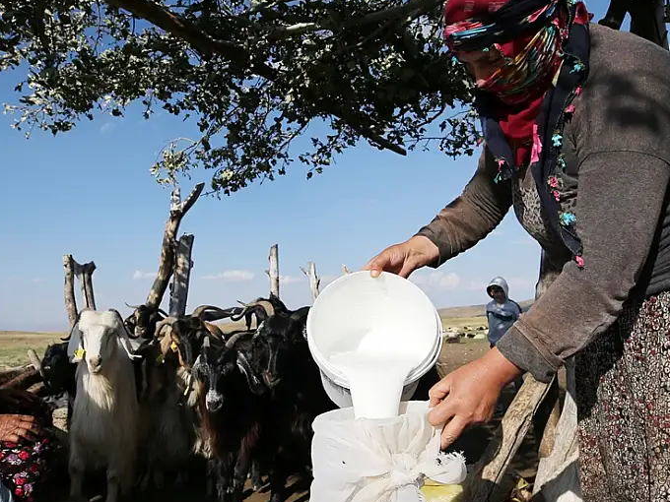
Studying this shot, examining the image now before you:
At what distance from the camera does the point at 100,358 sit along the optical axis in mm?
5577

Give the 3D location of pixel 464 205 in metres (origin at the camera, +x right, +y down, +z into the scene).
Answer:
(0.46, -0.16, 2.37)

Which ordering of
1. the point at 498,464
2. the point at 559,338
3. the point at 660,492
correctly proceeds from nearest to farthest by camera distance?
the point at 559,338 < the point at 660,492 < the point at 498,464

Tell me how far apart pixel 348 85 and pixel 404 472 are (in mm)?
5258

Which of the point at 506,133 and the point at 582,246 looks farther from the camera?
the point at 506,133

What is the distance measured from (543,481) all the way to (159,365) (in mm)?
4000

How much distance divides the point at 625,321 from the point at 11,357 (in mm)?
14089

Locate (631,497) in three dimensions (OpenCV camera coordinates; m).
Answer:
(0.86, 0.71, 1.95)

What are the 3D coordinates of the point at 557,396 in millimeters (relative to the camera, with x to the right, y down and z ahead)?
(1813, 1188, 5503)

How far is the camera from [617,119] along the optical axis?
1.58 meters

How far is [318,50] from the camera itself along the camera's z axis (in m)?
6.02

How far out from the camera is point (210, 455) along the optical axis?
225 inches

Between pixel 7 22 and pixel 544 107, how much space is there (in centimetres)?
487

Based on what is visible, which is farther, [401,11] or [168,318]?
[168,318]

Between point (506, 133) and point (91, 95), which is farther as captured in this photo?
point (91, 95)

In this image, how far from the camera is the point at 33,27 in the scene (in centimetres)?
523

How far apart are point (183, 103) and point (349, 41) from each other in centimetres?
288

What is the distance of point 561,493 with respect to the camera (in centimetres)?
392

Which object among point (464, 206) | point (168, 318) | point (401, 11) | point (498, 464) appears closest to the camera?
point (464, 206)

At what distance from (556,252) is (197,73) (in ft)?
18.7

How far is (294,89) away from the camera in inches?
250

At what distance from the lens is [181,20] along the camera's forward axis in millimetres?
6090

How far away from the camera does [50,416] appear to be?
5.97 metres
